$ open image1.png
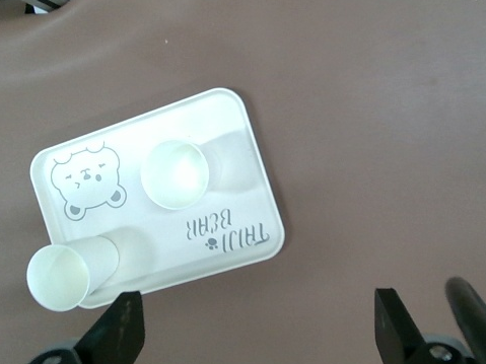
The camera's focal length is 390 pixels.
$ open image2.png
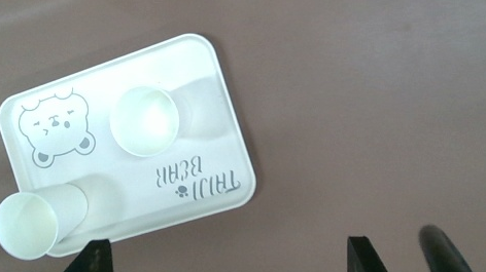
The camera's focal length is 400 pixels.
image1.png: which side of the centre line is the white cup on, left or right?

left

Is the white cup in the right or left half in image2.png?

left

